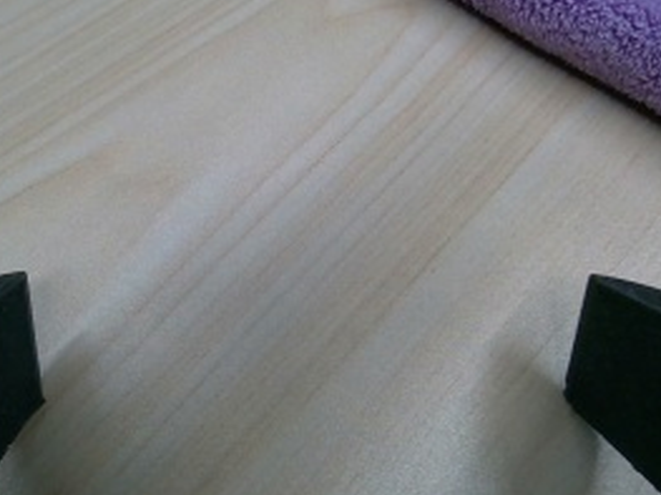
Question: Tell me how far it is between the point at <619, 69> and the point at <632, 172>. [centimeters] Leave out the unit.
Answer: 2.4

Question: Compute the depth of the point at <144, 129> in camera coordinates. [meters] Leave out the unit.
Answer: 0.119

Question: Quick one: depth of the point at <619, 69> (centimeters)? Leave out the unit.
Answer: 13.3

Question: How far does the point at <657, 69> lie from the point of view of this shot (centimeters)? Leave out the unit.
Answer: 13.0

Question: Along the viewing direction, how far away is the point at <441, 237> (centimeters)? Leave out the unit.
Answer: 11.6

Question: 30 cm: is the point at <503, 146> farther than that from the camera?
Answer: no

